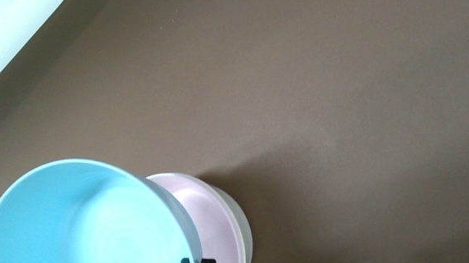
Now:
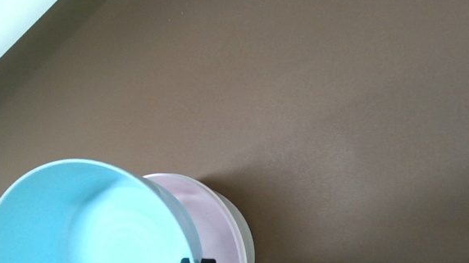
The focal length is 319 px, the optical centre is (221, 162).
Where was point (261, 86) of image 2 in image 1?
[249, 87]
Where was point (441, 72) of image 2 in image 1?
[410, 67]
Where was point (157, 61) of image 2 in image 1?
[152, 68]
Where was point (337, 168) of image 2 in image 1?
[322, 159]
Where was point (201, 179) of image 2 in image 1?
[199, 175]
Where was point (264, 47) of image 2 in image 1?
[250, 50]
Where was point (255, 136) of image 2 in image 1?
[247, 133]
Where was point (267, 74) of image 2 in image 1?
[255, 76]
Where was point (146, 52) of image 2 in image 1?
[141, 60]
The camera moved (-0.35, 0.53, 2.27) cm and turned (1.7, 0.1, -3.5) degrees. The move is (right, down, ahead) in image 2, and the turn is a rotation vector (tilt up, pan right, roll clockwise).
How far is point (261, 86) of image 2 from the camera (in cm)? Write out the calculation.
In image 1: (249, 87)
Lens distortion: small
Corrected for the turn = (249, 87) rotated by (-1.7, -0.1, 3.5) degrees = (252, 99)
Parallax in y = 99 - 86 = 13 px
Pixels from centre = 99 - 162 = -63 px
Depth = (focal length * move down - pixels from centre * move ahead) / parallax = (319 * 0.53 - (-63) * 2.27) / 13 = (169.07 - (-143.01)) / 13 = 312.08 / 13 = 24.0 cm
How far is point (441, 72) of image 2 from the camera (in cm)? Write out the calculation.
In image 1: (410, 67)
Lens distortion: small
Corrected for the turn = (410, 67) rotated by (-1.7, -0.1, 3.5) degrees = (413, 89)
Parallax in x = 413 - 441 = -28 px
Pixels from centre = 413 - 221 = 192 px
Depth = (focal length * move right - pixels from centre * move ahead) / parallax = (319 * (-0.35) - 192 * 2.27) / (-28) = (-111.65 - 435.84) / (-28) = -547.49 / (-28) = 19.6 cm
